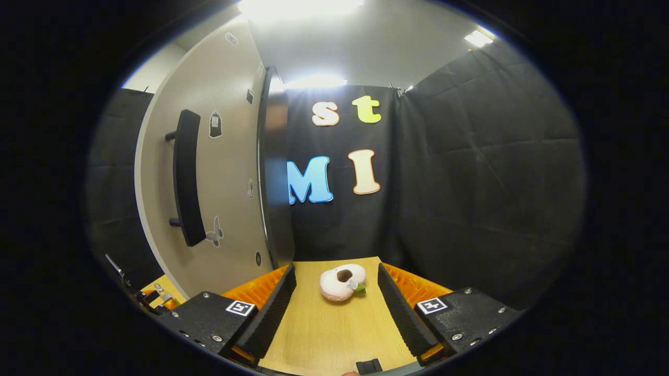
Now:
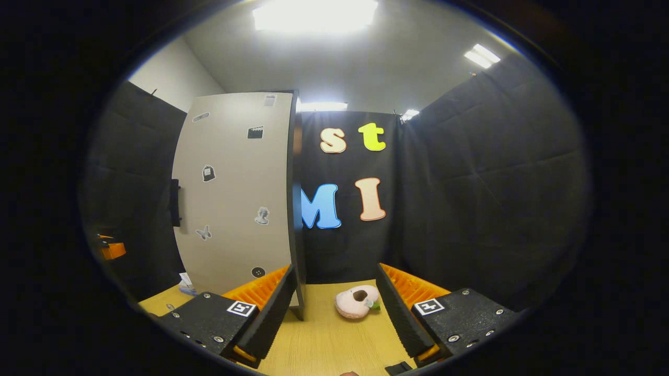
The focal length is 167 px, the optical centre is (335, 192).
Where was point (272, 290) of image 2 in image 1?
on the gripper
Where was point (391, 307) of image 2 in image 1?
on the gripper
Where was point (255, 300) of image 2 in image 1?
on the gripper
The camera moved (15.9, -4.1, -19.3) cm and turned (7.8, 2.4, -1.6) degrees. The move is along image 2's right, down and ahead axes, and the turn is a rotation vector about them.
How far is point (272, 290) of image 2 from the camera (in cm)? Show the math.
Match in image 1: it moves with the camera, so can't triangulate
Depth by eye ≈ 9.7 cm
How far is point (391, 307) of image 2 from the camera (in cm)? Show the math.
Match in image 1: it moves with the camera, so can't triangulate
Depth by eye ≈ 8.8 cm
